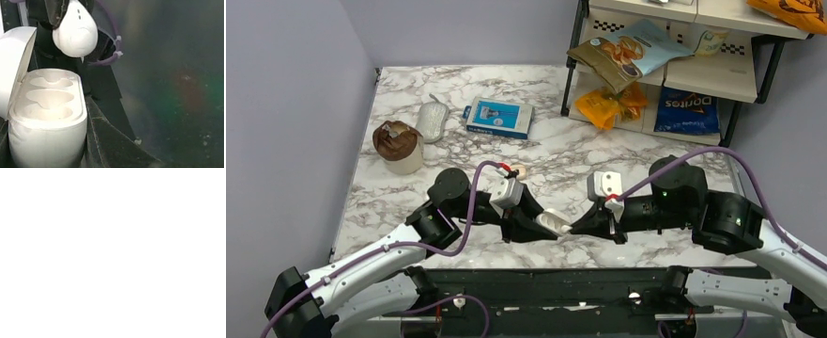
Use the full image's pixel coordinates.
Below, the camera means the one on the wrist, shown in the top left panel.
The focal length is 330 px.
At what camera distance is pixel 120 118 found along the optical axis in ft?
1.575

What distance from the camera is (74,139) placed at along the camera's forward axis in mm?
95

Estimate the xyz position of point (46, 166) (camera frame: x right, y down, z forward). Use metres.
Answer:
(-0.019, 0.023, 0.094)

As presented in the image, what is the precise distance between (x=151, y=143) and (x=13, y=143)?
385 millimetres

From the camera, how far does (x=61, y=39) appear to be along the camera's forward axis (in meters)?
0.128

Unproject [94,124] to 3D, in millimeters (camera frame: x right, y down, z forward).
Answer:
(-6, 13, 110)

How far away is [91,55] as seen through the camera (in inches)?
21.52

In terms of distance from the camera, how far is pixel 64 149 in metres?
0.094

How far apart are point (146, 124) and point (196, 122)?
0.076 metres

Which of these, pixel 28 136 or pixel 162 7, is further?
pixel 162 7

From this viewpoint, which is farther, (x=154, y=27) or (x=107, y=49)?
(x=154, y=27)

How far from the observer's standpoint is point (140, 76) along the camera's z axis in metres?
0.540

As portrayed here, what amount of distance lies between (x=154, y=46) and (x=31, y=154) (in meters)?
0.518

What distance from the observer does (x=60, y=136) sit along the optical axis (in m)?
0.091

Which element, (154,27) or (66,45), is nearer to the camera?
(66,45)

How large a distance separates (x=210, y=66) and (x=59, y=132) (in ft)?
1.744

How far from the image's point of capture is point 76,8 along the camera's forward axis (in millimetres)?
128
